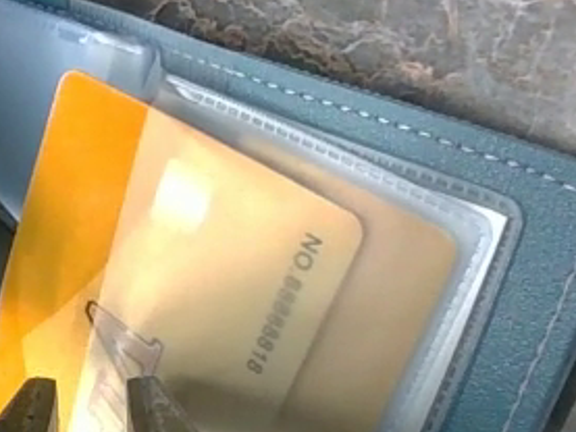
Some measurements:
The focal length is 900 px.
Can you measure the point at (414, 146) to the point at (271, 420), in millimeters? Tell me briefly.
The 3D distance between the point at (414, 146) and the point at (271, 420) comes to 46 millimeters.
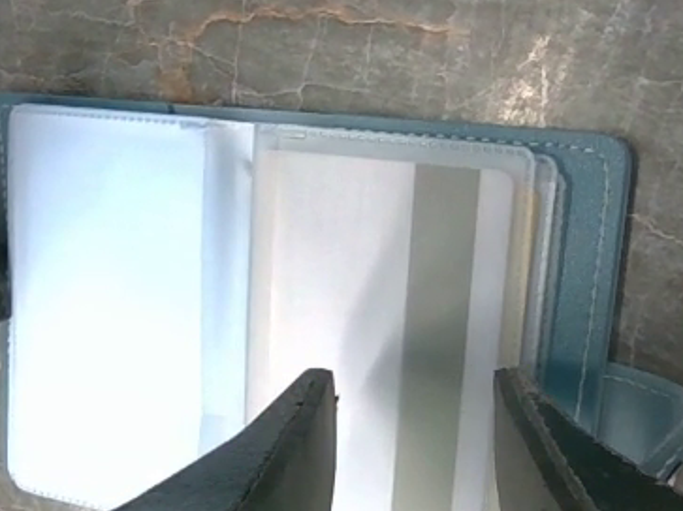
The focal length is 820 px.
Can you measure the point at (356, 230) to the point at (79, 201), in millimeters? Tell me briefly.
The 3D distance between the point at (356, 230) and the point at (79, 201) comes to 69 millimeters.
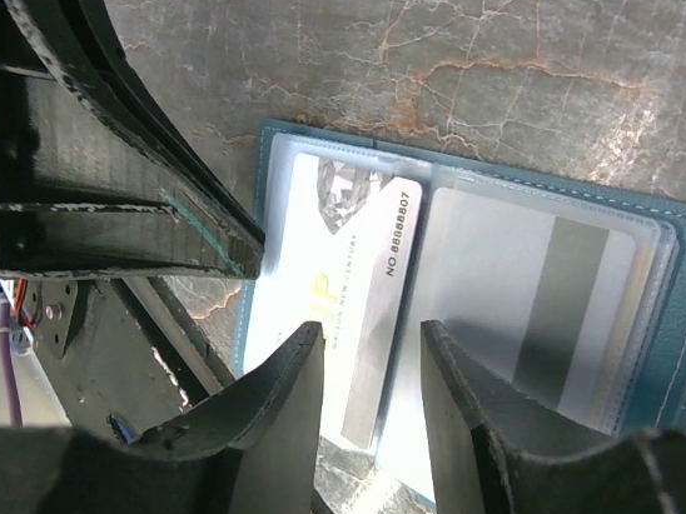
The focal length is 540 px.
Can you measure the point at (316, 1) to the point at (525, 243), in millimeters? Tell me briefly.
The 3D distance between the point at (316, 1) and the point at (525, 243) comes to 113 millimeters.
